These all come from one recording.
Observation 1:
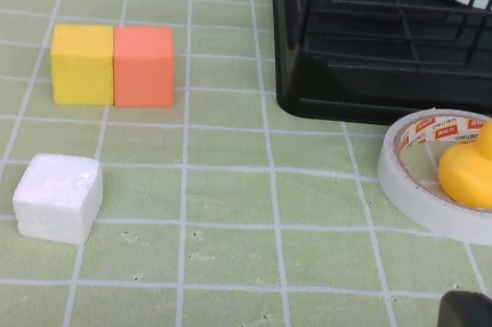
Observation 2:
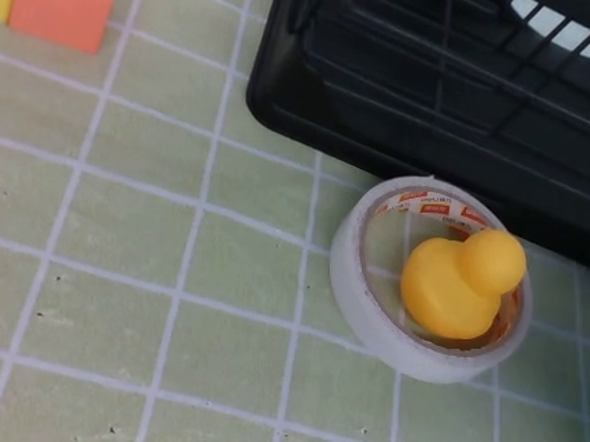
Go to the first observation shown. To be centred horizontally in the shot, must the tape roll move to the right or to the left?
left

